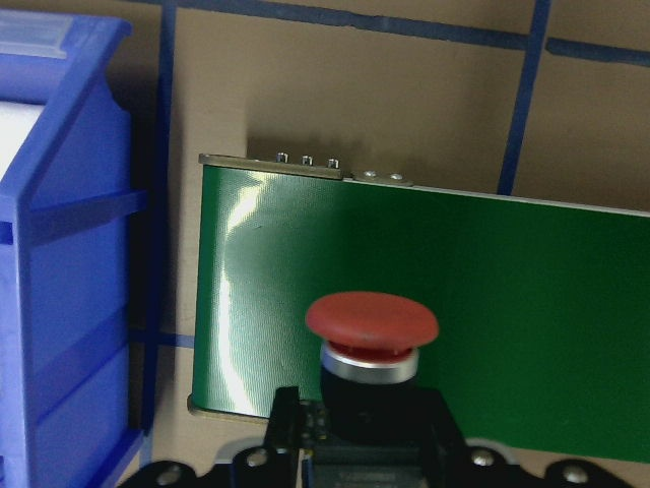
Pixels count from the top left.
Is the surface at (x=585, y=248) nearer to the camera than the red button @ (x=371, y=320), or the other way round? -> Should be the red button @ (x=371, y=320).
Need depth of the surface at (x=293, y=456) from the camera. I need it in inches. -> I'd say 4.8 inches.
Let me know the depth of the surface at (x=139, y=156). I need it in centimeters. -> About 32.9 centimeters from the camera.
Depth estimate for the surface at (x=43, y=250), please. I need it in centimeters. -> The camera is 22.9 centimeters from the surface at (x=43, y=250).
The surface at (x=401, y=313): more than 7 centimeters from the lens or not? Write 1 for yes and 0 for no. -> 1
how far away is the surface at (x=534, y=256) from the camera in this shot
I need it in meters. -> Looks like 0.266 meters.
